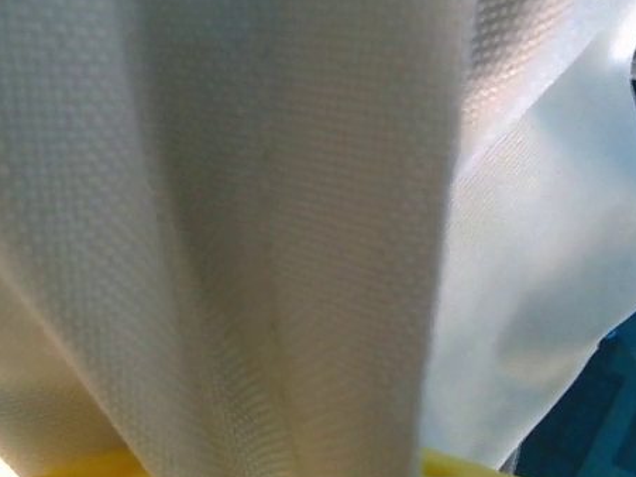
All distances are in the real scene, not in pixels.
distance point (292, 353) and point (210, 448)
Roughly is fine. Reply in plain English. Around 18 millimeters, point to point.
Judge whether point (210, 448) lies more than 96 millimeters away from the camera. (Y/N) N
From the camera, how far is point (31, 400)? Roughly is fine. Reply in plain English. It's roughly 75 millimeters from the lens.
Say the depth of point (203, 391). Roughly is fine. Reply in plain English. Maybe 70 millimeters.
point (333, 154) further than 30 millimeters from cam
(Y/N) Y
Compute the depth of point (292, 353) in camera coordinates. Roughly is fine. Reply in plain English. 66 millimeters or so.
